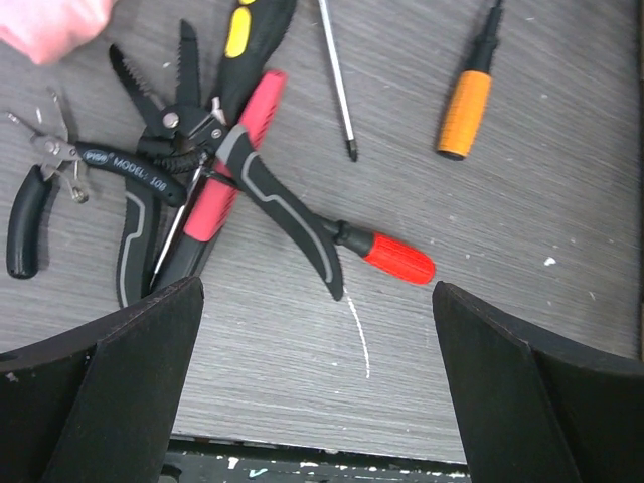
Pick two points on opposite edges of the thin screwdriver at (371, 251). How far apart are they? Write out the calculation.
Actual size ≈ 2.0 cm
Edges: (367, 261), (381, 234)
Size in the image = √((381 - 367)² + (261 - 234)²) = 30 px
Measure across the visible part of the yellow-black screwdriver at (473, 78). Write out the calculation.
Actual size ≈ 1.9 cm
Edges: (461, 74), (490, 84)
Size in the image = √((490 - 461)² + (84 - 74)²) = 31 px
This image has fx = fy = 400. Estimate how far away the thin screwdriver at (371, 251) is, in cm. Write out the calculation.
Depth = focal length · actual size / size in the image = 400 · 2.0 / 30 = 26.7 cm
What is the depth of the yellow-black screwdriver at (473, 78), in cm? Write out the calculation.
Depth = focal length · actual size / size in the image = 400 · 1.9 / 31 = 24.5 cm
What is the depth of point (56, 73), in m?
0.198
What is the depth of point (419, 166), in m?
0.269
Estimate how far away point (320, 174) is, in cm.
25.0
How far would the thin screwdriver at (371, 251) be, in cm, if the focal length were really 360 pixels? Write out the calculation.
Depth = focal length · actual size / size in the image = 360 · 2.0 / 30 = 24.0 cm
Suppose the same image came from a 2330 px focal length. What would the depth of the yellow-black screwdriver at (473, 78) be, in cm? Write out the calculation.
Depth = focal length · actual size / size in the image = 2330 · 1.9 / 31 = 142.8 cm
